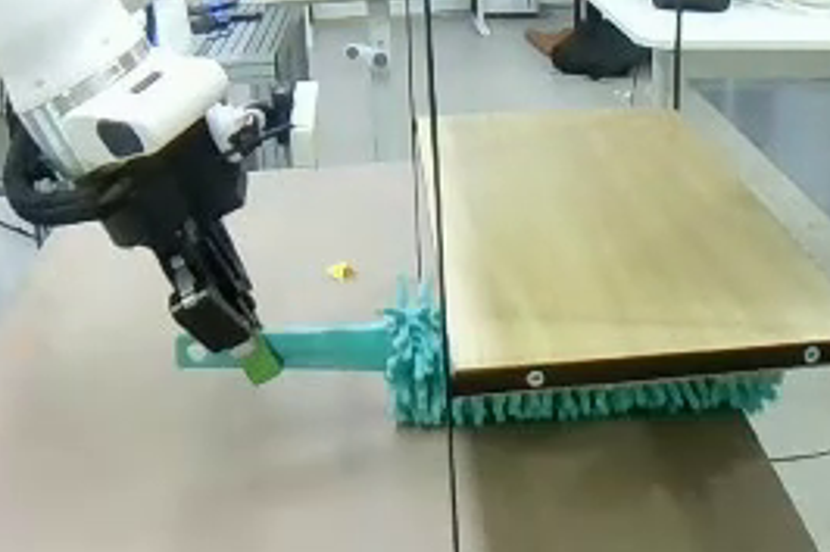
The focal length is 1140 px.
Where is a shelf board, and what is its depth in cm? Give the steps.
Pixel: (616, 254)
Edges: (445, 256), (787, 234)
Apparent size = √((787 - 445)² + (256 - 234)²) = 343 px
Real size ≈ 18.6 cm
Distance from the camera = focal length · real size / apparent size = 1140 · 18.6 / 343 = 61.8 cm
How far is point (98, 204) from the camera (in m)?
0.573
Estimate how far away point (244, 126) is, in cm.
57.9
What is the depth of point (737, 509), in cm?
63.6
